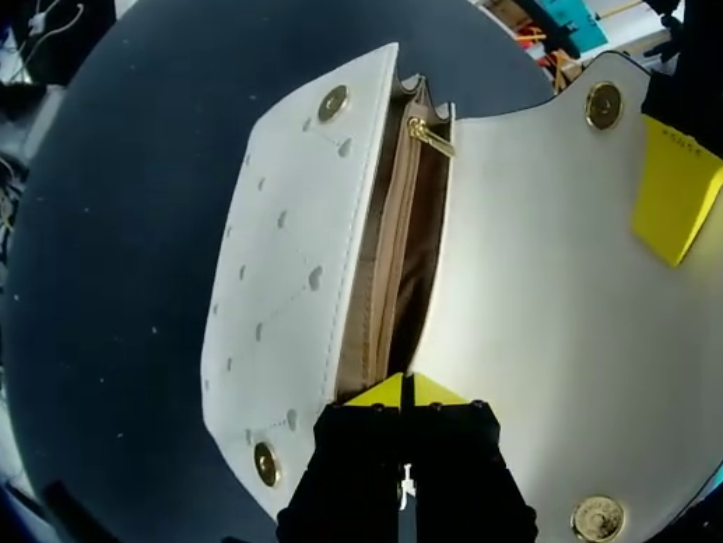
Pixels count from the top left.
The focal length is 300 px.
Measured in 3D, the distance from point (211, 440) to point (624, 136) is 0.28 m.
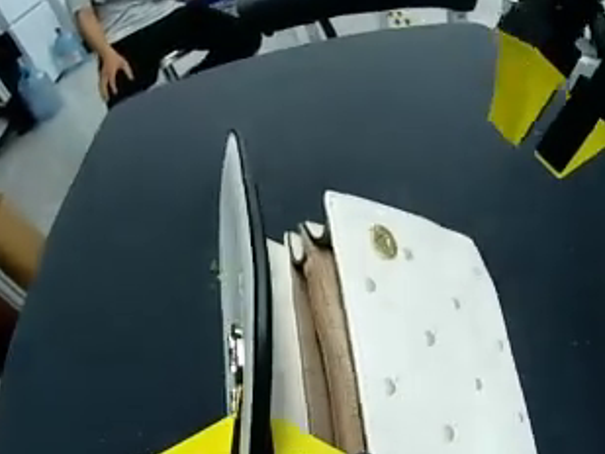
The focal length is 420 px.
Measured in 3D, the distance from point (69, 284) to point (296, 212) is 0.26 m.
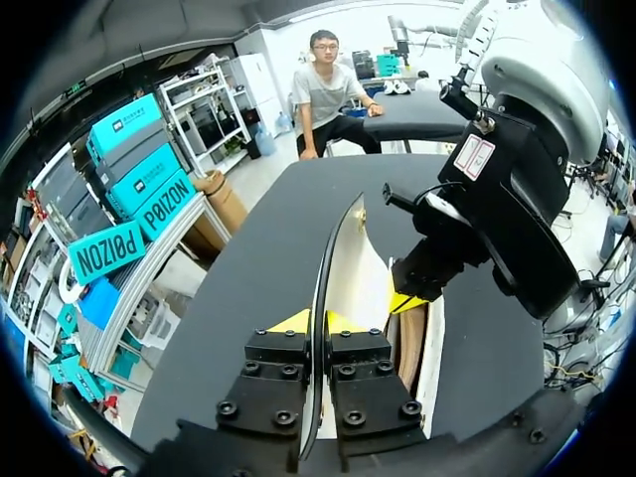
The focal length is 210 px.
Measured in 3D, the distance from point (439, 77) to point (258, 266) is 4.63 m.
